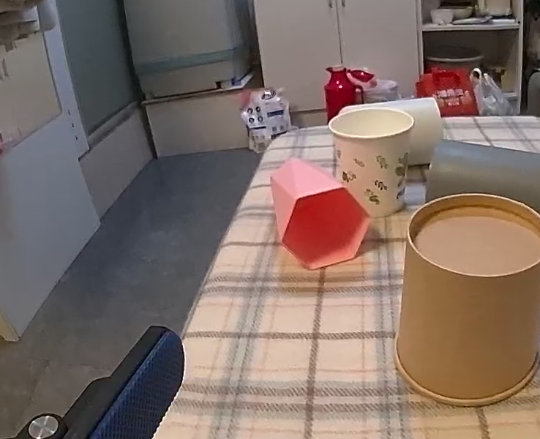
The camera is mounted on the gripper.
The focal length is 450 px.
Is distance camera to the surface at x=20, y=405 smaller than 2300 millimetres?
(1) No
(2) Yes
2
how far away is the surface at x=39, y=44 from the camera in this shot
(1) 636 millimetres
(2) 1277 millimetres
2
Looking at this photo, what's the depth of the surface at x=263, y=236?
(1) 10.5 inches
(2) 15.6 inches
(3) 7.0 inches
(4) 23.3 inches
2
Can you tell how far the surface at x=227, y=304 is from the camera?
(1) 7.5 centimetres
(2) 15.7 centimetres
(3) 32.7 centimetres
3
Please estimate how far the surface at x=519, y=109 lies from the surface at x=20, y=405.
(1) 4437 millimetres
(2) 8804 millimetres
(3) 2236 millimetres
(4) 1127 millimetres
3
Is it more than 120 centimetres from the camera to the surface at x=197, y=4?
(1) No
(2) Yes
2
